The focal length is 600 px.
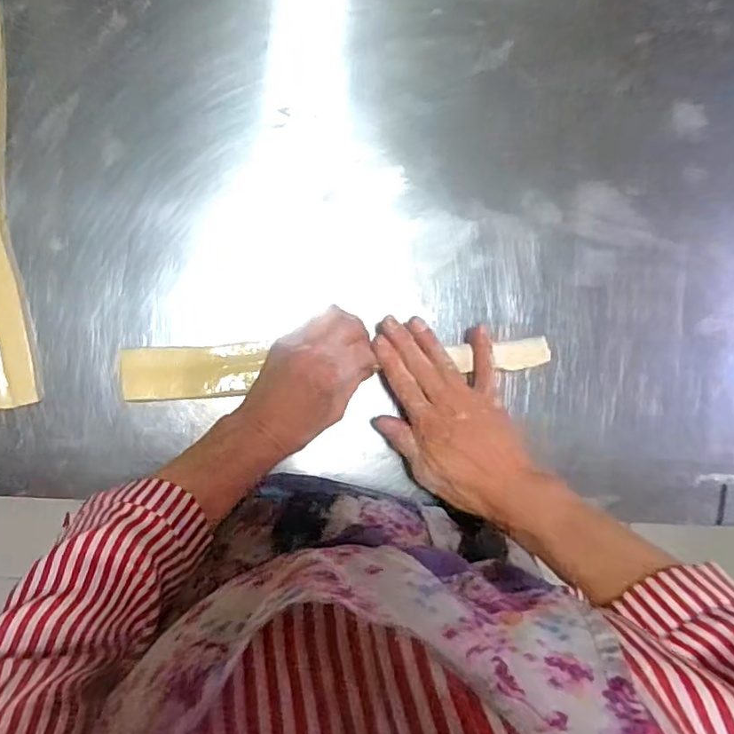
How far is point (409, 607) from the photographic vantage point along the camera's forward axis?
0.219m

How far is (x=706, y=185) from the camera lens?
0.583m

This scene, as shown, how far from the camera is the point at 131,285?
48.9 centimetres

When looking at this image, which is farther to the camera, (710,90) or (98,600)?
(710,90)

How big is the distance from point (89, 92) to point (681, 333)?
54.9cm

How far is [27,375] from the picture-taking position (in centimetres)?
46.9

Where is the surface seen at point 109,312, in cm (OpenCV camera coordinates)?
(-22.2, -4.6, 48.6)

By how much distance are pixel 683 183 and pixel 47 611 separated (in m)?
0.591

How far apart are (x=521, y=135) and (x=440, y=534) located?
34.8 cm

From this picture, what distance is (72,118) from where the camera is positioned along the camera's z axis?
48.4 cm

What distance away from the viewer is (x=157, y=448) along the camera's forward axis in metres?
0.485

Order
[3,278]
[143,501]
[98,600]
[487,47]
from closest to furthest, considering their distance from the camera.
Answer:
[98,600] < [143,501] < [3,278] < [487,47]

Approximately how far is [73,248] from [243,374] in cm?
18.2

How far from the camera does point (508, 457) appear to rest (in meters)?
0.485

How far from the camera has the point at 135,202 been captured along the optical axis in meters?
0.488

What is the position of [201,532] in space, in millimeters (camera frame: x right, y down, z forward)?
(-107, 106, 365)

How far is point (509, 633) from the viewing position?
23.2 centimetres

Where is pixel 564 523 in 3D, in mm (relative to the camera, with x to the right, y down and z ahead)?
(135, 113, 452)

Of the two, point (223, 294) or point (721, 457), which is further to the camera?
point (721, 457)

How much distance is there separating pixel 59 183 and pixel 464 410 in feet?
1.262

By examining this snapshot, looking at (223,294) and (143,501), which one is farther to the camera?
(223,294)

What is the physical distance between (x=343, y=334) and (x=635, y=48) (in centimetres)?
36.6

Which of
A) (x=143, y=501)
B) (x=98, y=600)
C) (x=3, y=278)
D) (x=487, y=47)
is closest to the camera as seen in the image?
(x=98, y=600)
